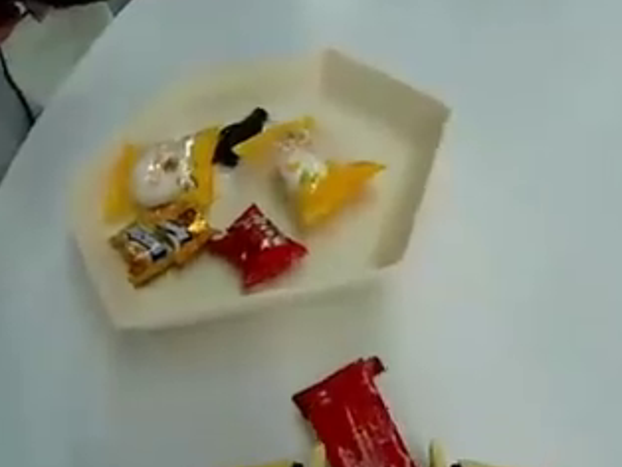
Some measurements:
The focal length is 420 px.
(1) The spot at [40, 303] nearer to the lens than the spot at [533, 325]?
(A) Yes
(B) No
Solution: (B)
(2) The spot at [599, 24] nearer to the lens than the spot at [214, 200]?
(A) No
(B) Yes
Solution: (A)
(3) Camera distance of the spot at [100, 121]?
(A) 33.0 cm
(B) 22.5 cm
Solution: (A)
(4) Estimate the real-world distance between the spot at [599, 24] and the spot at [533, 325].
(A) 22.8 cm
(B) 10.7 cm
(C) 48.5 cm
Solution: (C)
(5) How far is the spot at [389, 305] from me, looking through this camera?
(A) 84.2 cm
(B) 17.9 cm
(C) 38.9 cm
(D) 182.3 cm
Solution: (B)
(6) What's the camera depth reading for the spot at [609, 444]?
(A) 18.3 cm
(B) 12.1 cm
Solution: (B)
